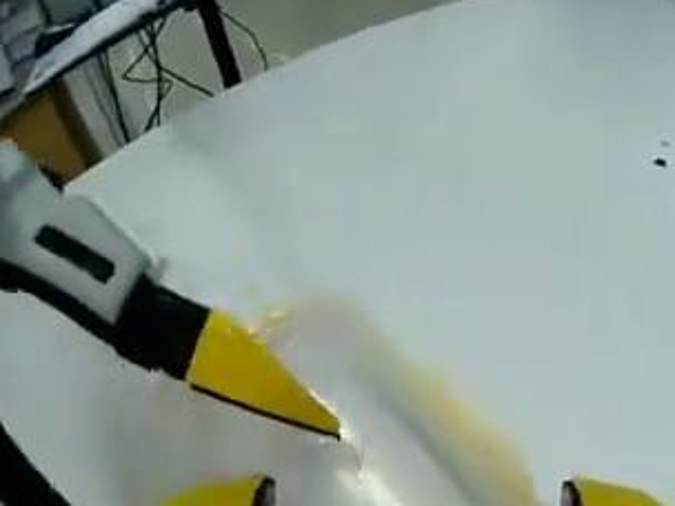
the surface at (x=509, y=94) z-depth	0.426 m
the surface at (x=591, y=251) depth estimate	0.262 m
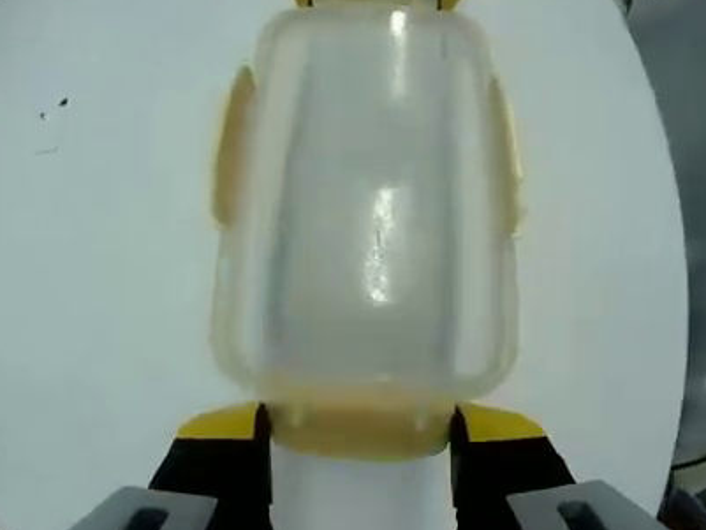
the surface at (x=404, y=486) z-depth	0.205 m
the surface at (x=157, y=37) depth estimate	0.275 m
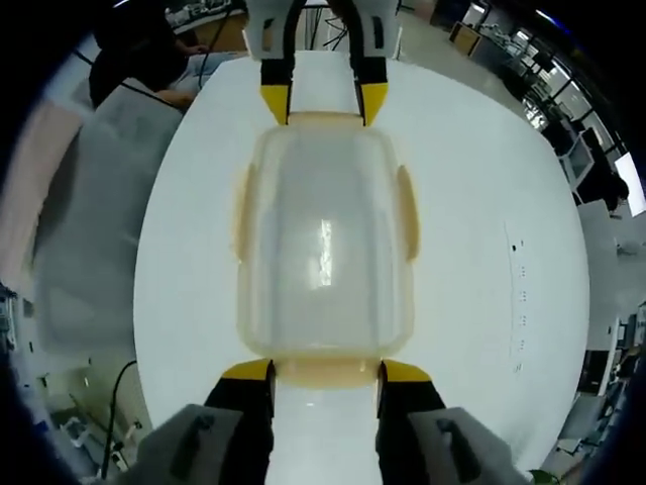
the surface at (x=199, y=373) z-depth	0.195 m
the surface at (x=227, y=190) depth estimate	0.241 m
